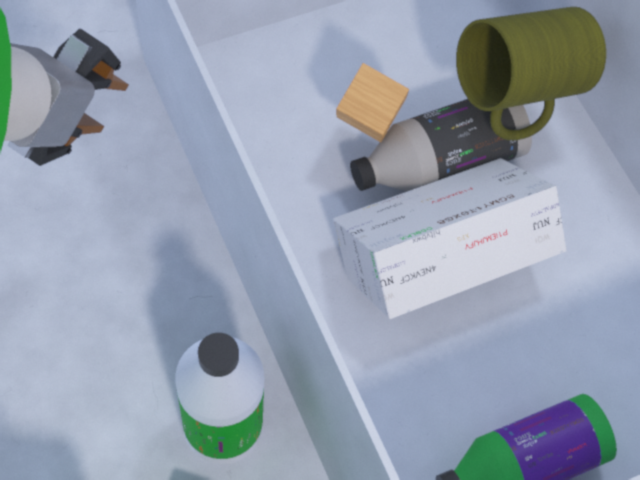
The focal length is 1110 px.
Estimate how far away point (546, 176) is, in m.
1.095
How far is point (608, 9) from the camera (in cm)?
103.1
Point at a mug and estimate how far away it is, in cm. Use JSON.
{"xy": [538, 62], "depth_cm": 96.4}
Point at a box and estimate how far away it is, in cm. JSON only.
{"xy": [450, 236], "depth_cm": 93.7}
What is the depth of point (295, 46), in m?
1.150
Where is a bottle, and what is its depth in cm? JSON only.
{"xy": [439, 147], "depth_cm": 102.5}
